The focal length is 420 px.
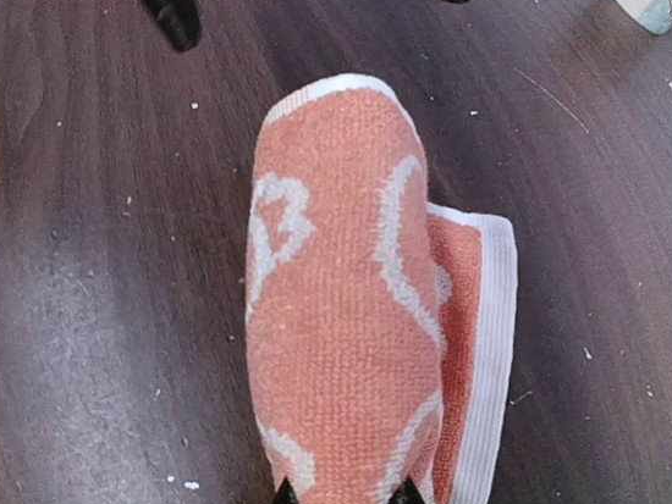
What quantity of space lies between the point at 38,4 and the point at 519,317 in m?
0.300

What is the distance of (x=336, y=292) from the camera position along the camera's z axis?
0.079 m

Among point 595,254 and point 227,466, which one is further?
point 595,254

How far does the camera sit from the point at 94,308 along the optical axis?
0.410 feet

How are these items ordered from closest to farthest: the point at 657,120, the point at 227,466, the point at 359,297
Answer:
the point at 359,297
the point at 227,466
the point at 657,120

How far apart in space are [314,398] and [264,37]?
0.169 m

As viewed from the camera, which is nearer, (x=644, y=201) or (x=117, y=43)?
(x=117, y=43)

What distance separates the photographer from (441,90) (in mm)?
184

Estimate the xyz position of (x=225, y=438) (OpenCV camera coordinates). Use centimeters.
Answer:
(-3.5, 5.9, 11.9)

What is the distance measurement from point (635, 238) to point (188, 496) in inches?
9.11

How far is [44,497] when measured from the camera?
3.90 inches

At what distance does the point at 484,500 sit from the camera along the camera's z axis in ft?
0.399

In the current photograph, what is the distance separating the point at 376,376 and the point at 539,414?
0.104 metres

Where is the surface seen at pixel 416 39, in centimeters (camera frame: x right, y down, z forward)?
(4.1, -11.1, 19.4)

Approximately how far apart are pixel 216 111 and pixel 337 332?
0.121m

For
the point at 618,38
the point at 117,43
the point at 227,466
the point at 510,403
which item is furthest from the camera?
the point at 618,38

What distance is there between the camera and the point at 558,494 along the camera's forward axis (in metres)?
0.128

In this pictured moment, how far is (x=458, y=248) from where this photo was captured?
0.138 m

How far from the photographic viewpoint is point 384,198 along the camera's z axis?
3.38 inches

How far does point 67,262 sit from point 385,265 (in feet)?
0.382

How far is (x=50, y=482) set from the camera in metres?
0.101

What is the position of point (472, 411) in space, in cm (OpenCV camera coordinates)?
(4.3, 5.0, 11.9)

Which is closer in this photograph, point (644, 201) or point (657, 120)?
point (644, 201)
